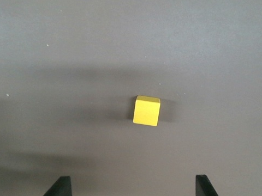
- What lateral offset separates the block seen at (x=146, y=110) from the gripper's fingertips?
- Should be 11mm to the right.
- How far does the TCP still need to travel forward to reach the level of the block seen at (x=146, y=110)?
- The block seen at (x=146, y=110) is 264mm ahead.
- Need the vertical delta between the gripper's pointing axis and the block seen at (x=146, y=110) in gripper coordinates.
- A correction of 13mm up.
